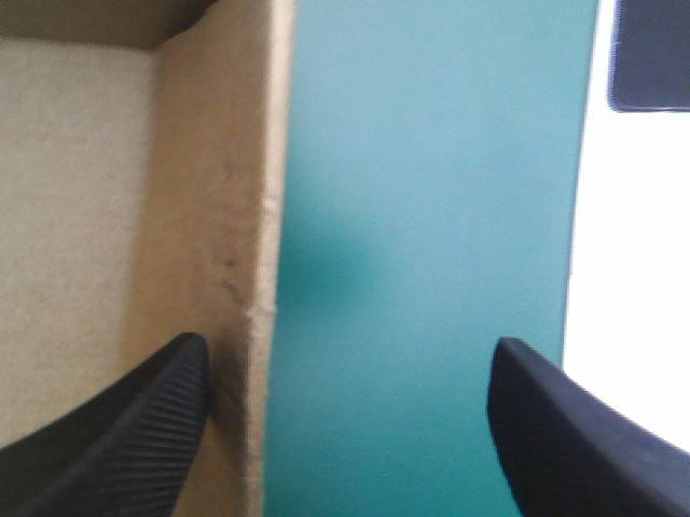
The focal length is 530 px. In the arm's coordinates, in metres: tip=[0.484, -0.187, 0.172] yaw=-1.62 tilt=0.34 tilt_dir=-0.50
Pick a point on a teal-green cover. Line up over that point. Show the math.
Teal-green cover: pixel (437, 115)
Where the gripper would land: (309, 296)
Offset right in the picture ≈ 0.052 m
Offset up in the picture ≈ 0.076 m
Picture right, in the arm's axes = (cos(yaw), sin(yaw)) = (cos(-1.62), sin(-1.62)) = (-0.049, -0.999)
Picture up, in the arm's axes = (-sin(yaw), cos(yaw)) = (0.999, -0.049)
Move = offset right · picture right + offset up · picture up = 0.052 · (-0.049, -0.999) + 0.076 · (0.999, -0.049) = (0.073, -0.056) m
Target = tip + move = (0.484, -0.187) + (0.073, -0.056) = (0.557, -0.243) m
Distance to move = √(0.073² + (-0.056)²) = 0.092 m
Lined up before the move (within 0.02 m)? 0.092 ≥ 0.02, so no
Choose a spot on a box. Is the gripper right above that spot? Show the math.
Box: pixel (145, 107)
Where the gripper would land: (309, 296)
Offset right in the picture ≈ -0.063 m
Offset up in the picture ≈ 0.072 m
Picture right, in the arm's axes = (cos(yaw), sin(yaw)) = (cos(-1.62), sin(-1.62)) = (-0.049, -0.999)
Picture up, in the arm's axes = (-sin(yaw), cos(yaw)) = (0.999, -0.049)
Move = offset right · picture right + offset up · picture up = -0.063 · (-0.049, -0.999) + 0.072 · (0.999, -0.049) = (0.075, 0.059) m
Target = tip + move = (0.484, -0.187) + (0.075, 0.059) = (0.559, -0.128) m
Distance to move = √(0.075² + 0.059²) = 0.095 m
Lined up (within 0.02 m)? 0.095 ≥ 0.02, so no
